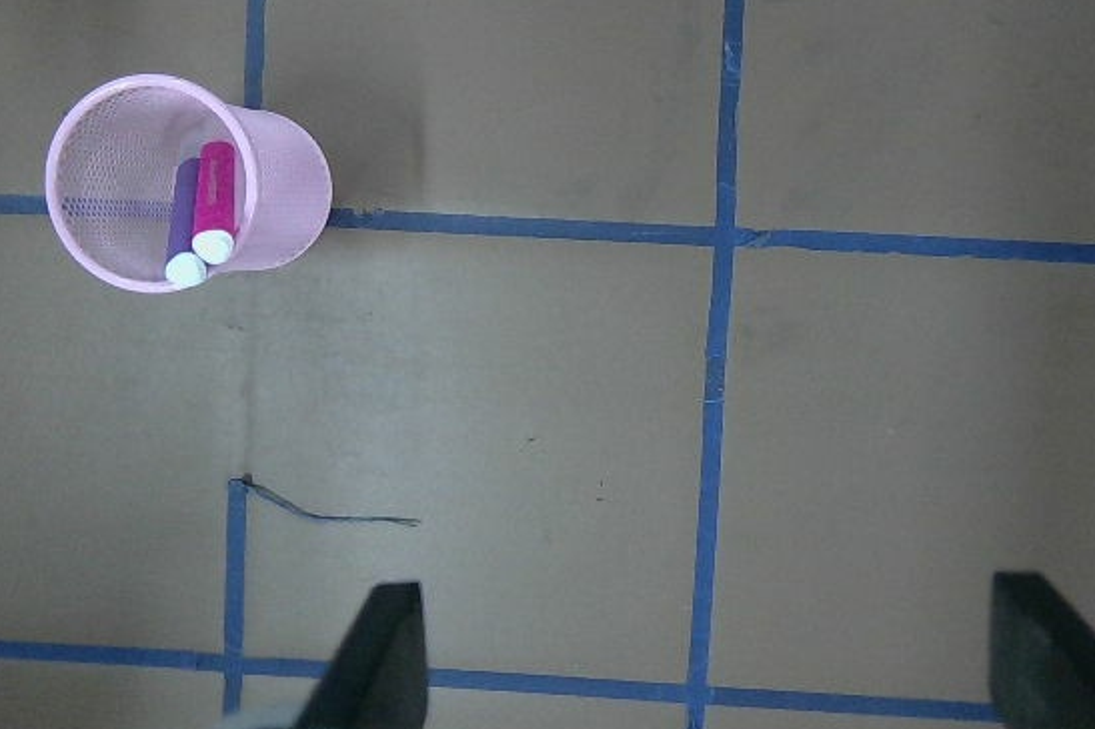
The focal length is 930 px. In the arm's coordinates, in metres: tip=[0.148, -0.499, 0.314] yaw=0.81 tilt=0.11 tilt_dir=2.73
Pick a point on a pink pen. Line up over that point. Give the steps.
Pink pen: pixel (217, 173)
Where the gripper would land: (683, 383)
Gap right in the picture: about -0.200 m
Gap up in the picture: about 0.102 m
Picture right, in the arm's axes = (cos(yaw), sin(yaw)) = (cos(0.81), sin(0.81)) = (0.689, 0.724)
Picture up, in the arm's axes = (-sin(yaw), cos(yaw)) = (-0.724, 0.689)
Move = gap right * picture right + gap up * picture up = -0.200 * (0.689, 0.724) + 0.102 * (-0.724, 0.689) = (-0.212, -0.075) m
Goal = tip + move = (0.148, -0.499) + (-0.212, -0.075) = (-0.064, -0.574) m
Length of the move = sqrt((-0.212)^2 + (-0.075)^2) = 0.225 m
Lined up to begin with (within 0.02 m)? 0.225 >= 0.02, so no
